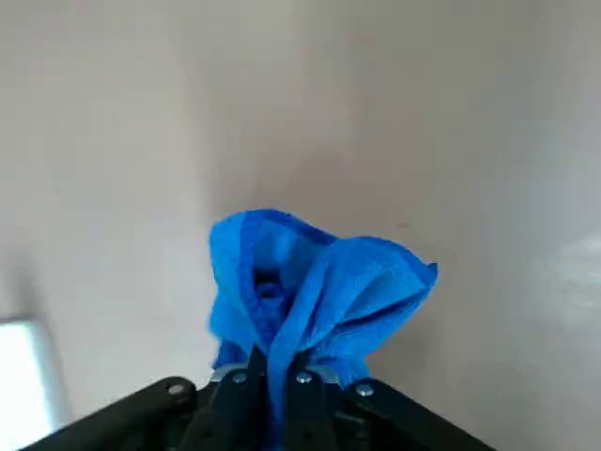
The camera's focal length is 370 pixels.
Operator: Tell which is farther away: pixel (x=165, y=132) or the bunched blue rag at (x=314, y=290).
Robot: Pixel (x=165, y=132) is the more distant one.
